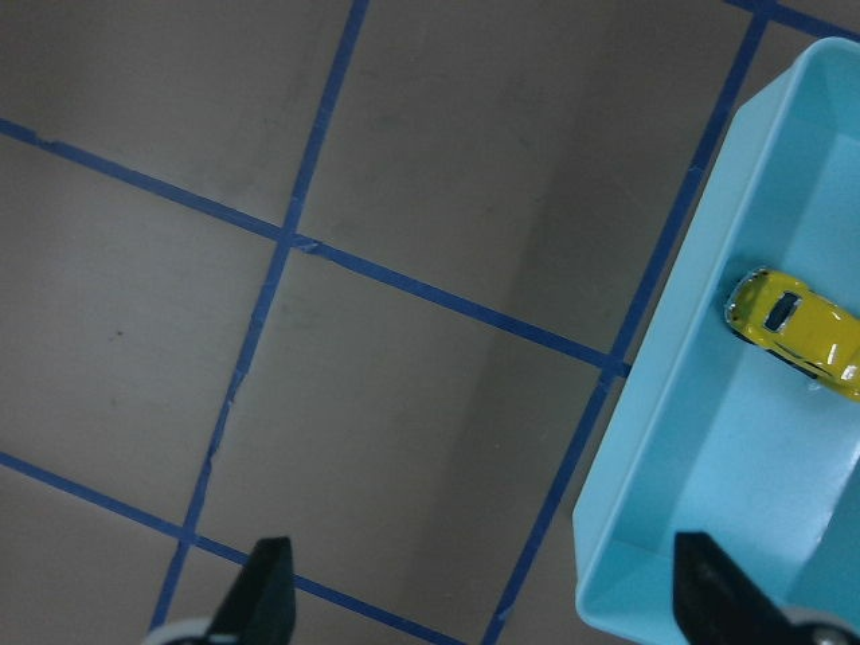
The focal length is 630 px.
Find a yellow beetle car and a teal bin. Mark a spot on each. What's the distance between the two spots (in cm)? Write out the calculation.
Yellow beetle car: pixel (774, 312), depth ≈ 37.2 cm
Teal bin: pixel (723, 444), depth ≈ 41.7 cm
Offset in the image plane ≈ 8.8 cm
Depth offset = 41.7 − 37.2 = 4.5 cm
Total distance = √(offset in the image plane² + depth offset²) = √(8.8² + 4.5²) = 9.9 cm
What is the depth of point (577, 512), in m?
0.420
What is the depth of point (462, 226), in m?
0.416
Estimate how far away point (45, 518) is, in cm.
48.4
